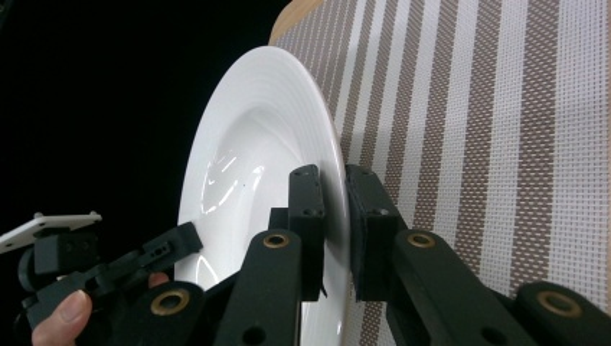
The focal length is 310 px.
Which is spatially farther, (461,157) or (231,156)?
(231,156)

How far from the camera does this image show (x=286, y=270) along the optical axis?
62mm

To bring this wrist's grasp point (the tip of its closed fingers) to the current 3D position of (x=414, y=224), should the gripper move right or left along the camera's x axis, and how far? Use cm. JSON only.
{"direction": "right", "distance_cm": 4.6}

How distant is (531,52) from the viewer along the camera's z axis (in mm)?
133

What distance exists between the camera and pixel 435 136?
16.0 centimetres

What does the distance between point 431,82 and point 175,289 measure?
16.3 centimetres

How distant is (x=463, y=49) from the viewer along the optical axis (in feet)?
0.527

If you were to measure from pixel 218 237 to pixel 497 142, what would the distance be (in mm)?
186

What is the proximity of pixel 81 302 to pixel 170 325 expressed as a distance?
8.04 inches

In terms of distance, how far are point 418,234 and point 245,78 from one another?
153mm

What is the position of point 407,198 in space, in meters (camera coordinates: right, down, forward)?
(0.053, 0.013, 0.163)

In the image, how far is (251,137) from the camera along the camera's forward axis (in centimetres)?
21.2

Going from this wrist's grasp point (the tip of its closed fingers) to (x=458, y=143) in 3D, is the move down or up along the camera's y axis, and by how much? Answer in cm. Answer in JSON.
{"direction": "up", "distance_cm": 2.0}

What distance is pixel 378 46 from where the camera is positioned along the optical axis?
21.7 centimetres

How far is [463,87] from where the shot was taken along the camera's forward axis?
0.155 meters

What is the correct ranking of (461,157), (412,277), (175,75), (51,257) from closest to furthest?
(412,277) < (461,157) < (51,257) < (175,75)

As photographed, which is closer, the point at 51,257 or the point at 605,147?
the point at 605,147

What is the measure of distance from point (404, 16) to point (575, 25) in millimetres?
102

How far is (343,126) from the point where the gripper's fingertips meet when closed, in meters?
0.120

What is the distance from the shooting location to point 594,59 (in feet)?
0.375

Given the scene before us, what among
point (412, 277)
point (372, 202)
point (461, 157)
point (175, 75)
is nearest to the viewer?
point (412, 277)

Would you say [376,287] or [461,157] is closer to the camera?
[376,287]

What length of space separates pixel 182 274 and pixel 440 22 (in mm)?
240

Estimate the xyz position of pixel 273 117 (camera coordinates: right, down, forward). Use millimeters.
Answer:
(-19, -33, 188)

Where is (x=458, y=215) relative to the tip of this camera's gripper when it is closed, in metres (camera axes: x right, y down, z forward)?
(0.060, 0.013, 0.027)

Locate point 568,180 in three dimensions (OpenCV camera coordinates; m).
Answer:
(0.094, 0.003, 0.110)

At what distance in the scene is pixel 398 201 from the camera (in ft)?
0.549
